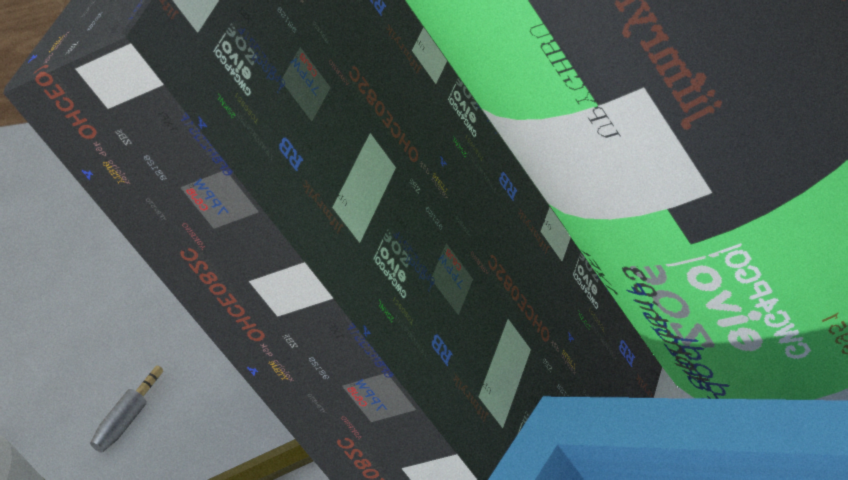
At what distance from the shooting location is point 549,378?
1.480 feet

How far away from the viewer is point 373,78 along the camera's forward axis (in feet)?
1.394

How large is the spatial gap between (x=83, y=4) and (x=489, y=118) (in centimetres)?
8.8

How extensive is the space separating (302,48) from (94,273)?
1.305 ft

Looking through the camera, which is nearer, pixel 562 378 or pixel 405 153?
pixel 405 153

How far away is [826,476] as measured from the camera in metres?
0.322

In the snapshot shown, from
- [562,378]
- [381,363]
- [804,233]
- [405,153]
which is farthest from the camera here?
[562,378]

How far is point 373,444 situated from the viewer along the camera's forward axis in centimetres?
41.8

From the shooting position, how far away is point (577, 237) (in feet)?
1.293

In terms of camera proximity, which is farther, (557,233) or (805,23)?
(557,233)

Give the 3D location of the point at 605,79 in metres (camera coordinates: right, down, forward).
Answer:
(0.034, -0.030, 0.350)

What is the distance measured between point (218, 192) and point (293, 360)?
0.046 m

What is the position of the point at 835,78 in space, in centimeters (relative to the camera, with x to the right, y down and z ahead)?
(7.8, -3.0, 35.5)

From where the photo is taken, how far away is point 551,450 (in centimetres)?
36.3

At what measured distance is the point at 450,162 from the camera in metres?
0.442

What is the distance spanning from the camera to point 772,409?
0.334m

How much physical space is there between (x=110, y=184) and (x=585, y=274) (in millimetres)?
141
